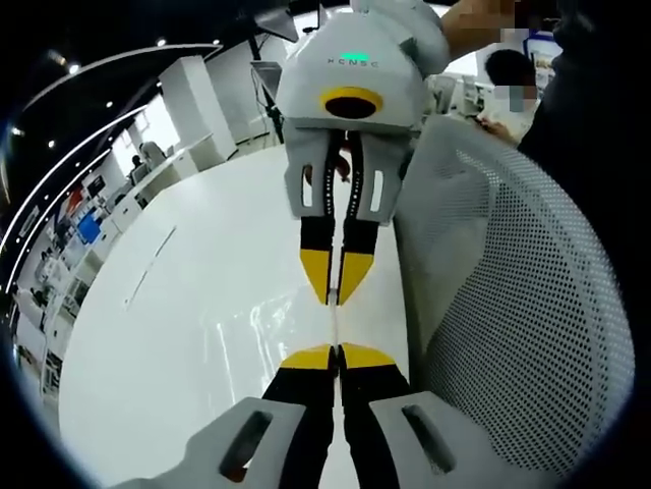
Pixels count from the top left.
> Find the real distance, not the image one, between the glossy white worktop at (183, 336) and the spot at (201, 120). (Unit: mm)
4495
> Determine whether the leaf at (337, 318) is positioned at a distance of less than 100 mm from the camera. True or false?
not in the image
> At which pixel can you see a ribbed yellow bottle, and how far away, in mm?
not in the image
